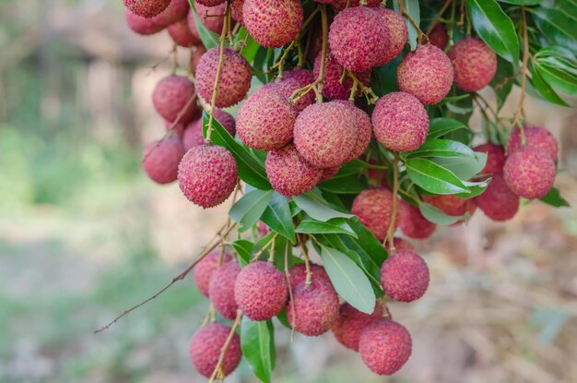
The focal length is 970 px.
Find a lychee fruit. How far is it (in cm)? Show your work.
Location: (324, 134)
Edges: (323, 168), (326, 102)
Size in pixels = √((326 - 323)² + (168 - 102)²) = 66 px
Actual size ≈ 3.3 cm
Distance = focal length · actual size / size in pixels = 970 · 3.3 / 66 = 48.5 cm
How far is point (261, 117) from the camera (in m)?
0.500
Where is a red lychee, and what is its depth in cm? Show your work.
Location: (207, 175)
Edges: (200, 206), (215, 146)
Size in pixels = √((215 - 200)² + (206 - 146)²) = 62 px
Actual size ≈ 3.3 cm
Distance = focal length · actual size / size in pixels = 970 · 3.3 / 62 = 51.6 cm
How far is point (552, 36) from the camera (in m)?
0.623
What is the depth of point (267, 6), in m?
0.503
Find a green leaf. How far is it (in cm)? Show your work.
Location: (240, 155)
Edges: (203, 113), (268, 188)
Size in pixels = √((268 - 203)² + (188 - 113)²) = 99 px
Actual size ≈ 5.7 cm
Distance = focal length · actual size / size in pixels = 970 · 5.7 / 99 = 55.8 cm
